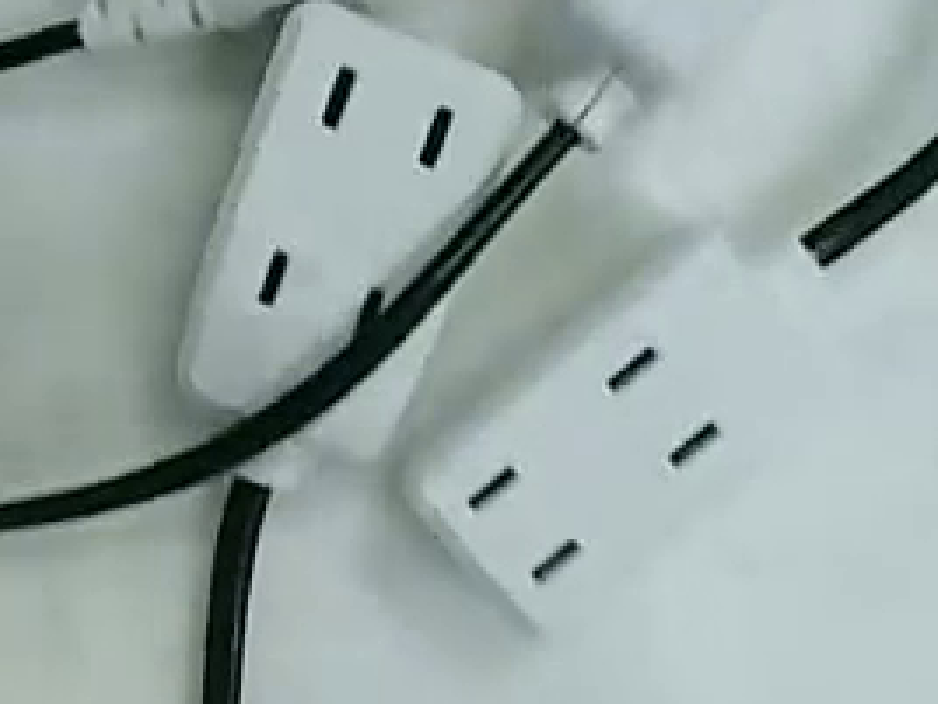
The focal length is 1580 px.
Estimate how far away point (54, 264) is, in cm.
20.8
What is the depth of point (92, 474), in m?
0.214
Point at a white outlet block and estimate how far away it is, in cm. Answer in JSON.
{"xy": [656, 404], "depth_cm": 20.2}
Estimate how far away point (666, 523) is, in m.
0.207
